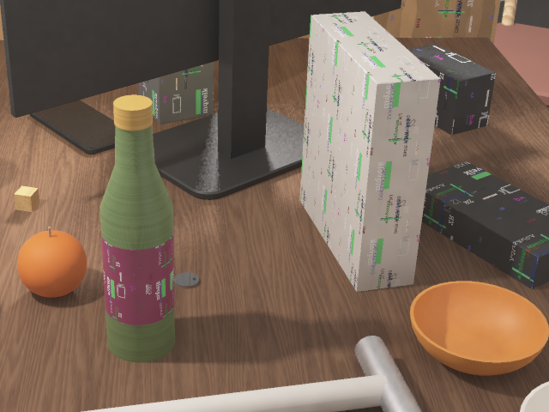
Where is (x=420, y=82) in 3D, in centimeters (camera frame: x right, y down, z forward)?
(12.7, -10.7, 85.0)

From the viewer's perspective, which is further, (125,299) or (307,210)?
(307,210)

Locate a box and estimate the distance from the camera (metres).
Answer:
[366,147], 0.878 metres

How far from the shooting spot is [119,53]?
3.346ft

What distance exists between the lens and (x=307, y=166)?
3.464 ft

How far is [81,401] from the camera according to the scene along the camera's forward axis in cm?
79.2

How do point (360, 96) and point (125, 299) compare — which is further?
point (360, 96)

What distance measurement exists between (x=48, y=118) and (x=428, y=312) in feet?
1.954

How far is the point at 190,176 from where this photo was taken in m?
1.118

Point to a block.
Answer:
(27, 198)

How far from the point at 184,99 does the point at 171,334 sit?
483mm

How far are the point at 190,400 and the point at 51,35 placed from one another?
0.405 m

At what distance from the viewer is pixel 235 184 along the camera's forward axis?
110.5 centimetres

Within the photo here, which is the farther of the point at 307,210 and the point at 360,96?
the point at 307,210

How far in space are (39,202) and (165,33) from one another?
23.3 centimetres

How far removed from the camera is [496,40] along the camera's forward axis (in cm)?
228.0

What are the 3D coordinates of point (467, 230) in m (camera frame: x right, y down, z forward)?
(0.200, 0.025, 1.012)

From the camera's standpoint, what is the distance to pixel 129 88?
1359 millimetres

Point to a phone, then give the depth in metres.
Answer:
(80,126), 1.227 metres

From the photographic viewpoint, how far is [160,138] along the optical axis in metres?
1.202
